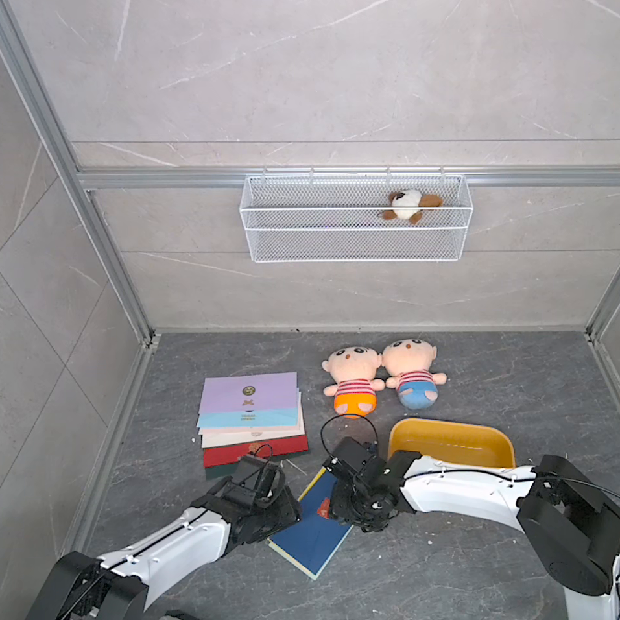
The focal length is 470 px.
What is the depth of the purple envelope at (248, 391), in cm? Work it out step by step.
Edges: (199, 394), (296, 388)
True size ~ 22.5 cm
Apparent size = sqrt((296 - 199)**2 + (394 - 388)**2) = 97 px
Depth = focal length * true size / apparent size = 470 * 22.5 / 97 = 109.0 cm
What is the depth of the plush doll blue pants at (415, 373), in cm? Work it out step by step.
Edges: (415, 337), (415, 409)
True size ~ 16.6 cm
Apparent size = 409 - 337 = 72 px
Depth = focal length * true size / apparent size = 470 * 16.6 / 72 = 108.4 cm
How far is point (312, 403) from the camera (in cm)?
108.9
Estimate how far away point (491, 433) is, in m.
0.964
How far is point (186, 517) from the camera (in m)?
0.603
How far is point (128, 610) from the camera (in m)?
0.428
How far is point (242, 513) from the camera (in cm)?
64.9
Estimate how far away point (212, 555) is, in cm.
61.7
